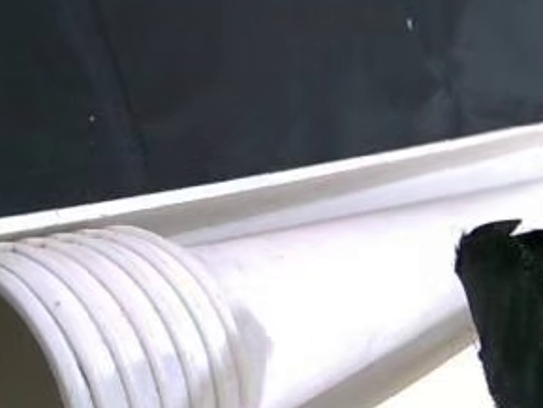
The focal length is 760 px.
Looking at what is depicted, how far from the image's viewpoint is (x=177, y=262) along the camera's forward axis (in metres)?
0.113

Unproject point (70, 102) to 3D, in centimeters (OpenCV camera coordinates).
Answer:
(-6.5, -3.3, 24.2)

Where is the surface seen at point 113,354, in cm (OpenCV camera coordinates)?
(-2.0, 1.9, 9.6)

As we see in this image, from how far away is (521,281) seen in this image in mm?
94

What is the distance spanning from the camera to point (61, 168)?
0.749 ft

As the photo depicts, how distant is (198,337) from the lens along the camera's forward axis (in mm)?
106

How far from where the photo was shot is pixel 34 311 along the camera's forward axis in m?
0.094

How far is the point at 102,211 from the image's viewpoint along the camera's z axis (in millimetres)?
127

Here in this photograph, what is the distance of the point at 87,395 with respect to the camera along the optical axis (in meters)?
0.093

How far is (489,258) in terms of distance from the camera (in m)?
0.103

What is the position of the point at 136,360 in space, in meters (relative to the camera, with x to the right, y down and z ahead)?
(-0.017, 0.020, 0.098)

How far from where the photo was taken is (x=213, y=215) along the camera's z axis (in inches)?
6.27
